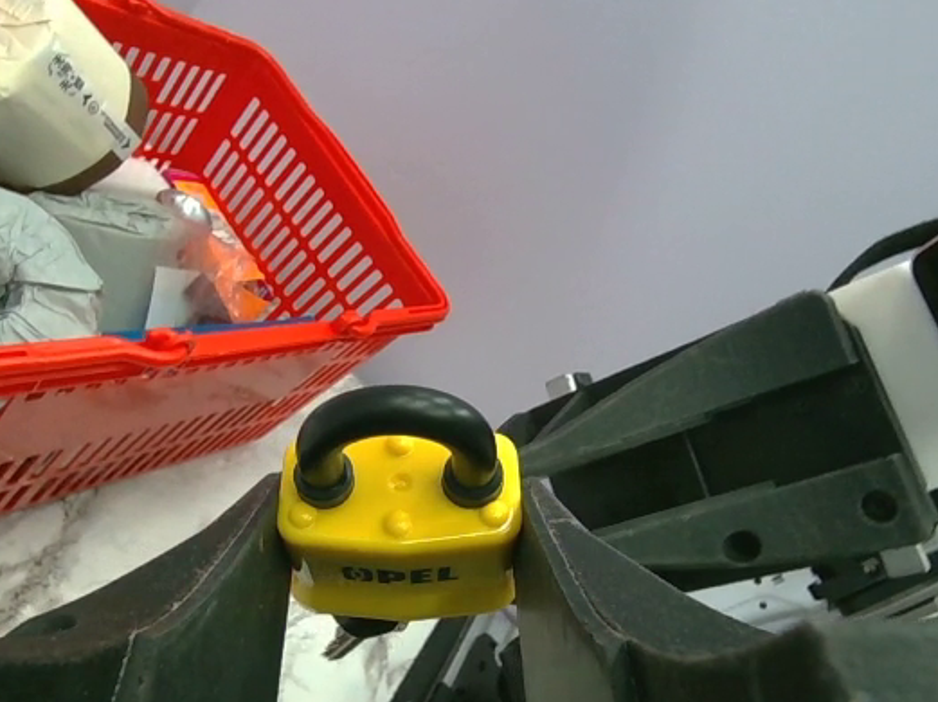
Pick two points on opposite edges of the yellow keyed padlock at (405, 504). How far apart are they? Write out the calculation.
Real span ≈ 4.2 cm
Endpoints: (279, 504), (519, 504)
Apparent span = 519 − 279 = 240 px
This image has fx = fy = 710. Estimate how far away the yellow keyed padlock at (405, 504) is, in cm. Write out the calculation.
Distance from the camera = focal length × real span / apparent span = 710 × 4.2 / 240 = 12.4 cm
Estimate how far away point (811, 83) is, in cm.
63.8
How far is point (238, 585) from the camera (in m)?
0.10
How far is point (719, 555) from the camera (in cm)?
17.4
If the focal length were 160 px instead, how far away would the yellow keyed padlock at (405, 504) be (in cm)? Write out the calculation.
Distance from the camera = focal length × real span / apparent span = 160 × 4.2 / 240 = 2.8 cm
